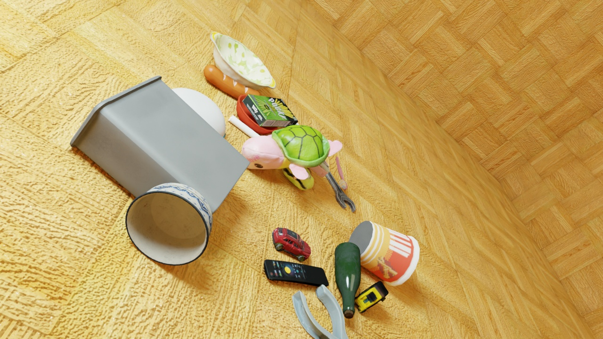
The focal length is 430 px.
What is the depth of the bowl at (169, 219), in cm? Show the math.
Edges: (125, 222), (212, 222)
True size ≈ 12.1 cm
Apparent size = 212 - 125 = 87 px
Depth = focal length × true size / apparent size = 430 × 12.1 / 87 = 59.8 cm
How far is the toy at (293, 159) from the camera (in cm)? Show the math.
Edges: (241, 152), (329, 172)
True size ≈ 20.2 cm
Apparent size = √((329 - 241)² + (172 - 152)²) = 90 px
Depth = focal length × true size / apparent size = 430 × 20.2 / 90 = 96.5 cm
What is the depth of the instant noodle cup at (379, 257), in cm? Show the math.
Edges: (348, 240), (416, 265)
True size ≈ 16.6 cm
Apparent size = √((416 - 348)² + (265 - 240)²) = 72 px
Depth = focal length × true size / apparent size = 430 × 16.6 / 72 = 99.1 cm
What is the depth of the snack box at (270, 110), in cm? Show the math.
Edges: (242, 100), (297, 121)
True size ≈ 14.7 cm
Apparent size = √((297 - 242)² + (121 - 100)²) = 59 px
Depth = focal length × true size / apparent size = 430 × 14.7 / 59 = 107.1 cm
